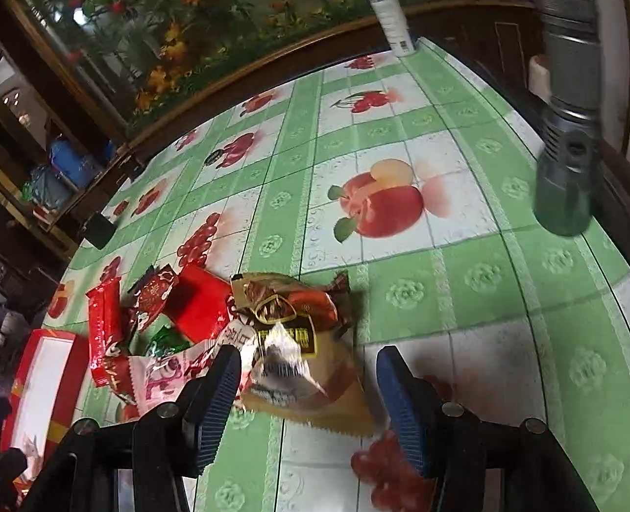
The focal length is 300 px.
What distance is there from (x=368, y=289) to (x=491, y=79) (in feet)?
1.00

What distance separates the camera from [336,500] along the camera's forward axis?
0.373 feet

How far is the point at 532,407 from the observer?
10.3cm

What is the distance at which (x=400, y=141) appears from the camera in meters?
0.27

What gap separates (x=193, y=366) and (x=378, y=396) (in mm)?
112

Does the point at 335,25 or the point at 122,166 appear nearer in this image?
the point at 122,166

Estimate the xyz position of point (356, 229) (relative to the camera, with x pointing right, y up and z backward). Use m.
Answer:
(0.031, 0.020, -0.222)

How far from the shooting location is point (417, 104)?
304mm

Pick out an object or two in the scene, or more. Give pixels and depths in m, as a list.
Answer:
- crinkly gold-brown foil snack bag (298, 348): 0.130 m

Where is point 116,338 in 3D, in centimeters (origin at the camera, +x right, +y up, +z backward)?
(-19.1, -7.7, -23.7)

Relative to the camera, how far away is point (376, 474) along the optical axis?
11.6cm

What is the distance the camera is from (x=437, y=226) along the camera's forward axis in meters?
0.19

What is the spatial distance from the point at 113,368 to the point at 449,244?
277 mm

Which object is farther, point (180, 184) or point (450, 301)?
point (180, 184)

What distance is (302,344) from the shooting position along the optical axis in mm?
131

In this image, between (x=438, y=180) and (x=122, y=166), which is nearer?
(x=438, y=180)

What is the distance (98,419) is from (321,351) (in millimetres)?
263

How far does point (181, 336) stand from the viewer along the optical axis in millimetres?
211
